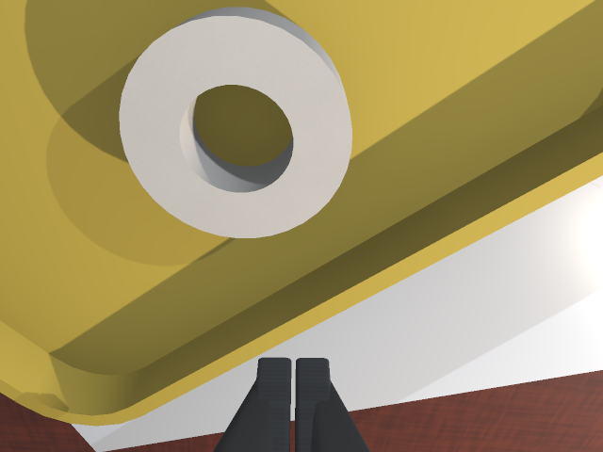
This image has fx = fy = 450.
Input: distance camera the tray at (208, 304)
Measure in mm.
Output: It's 183 mm away.
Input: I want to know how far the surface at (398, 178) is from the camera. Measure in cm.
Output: Around 15.2 cm.
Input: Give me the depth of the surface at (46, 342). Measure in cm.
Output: Looks like 19.7 cm.
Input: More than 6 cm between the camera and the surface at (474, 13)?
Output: yes
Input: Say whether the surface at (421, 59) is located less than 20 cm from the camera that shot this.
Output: yes
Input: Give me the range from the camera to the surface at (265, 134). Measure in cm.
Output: About 14.4 cm from the camera.
